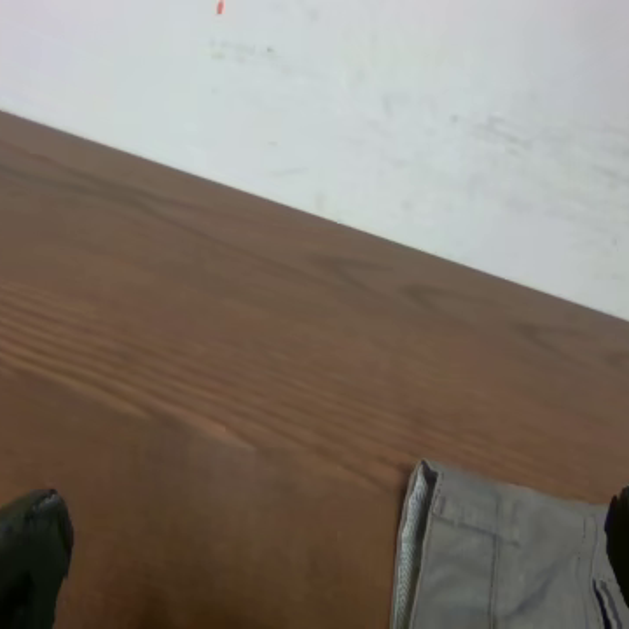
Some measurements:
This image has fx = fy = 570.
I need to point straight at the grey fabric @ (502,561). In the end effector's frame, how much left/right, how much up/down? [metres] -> It's 0.087 m to the right and 0.181 m down in the gripper's frame.
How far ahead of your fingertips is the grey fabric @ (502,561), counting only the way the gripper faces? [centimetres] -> 14.5 cm from the fingertips.
